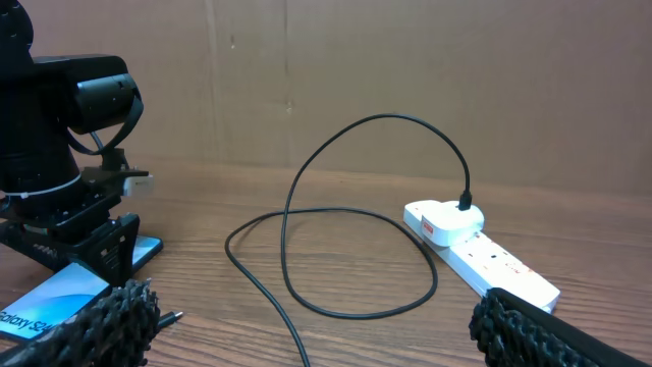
Which way is the phone at pixel (61, 300) from the gripper, left or right?
Answer: left
Which way is the socket at pixel (489, 256) from the gripper, left or right?
Answer: right
How far in front of the end effector tip, along its axis, is the socket at pixel (489, 256) in centimetres? Just the number.
Answer: 22.4
Forward distance along the tool axis, fingertips to the phone at pixel (61, 300) in centimetres? Just the number.
Answer: 17.4
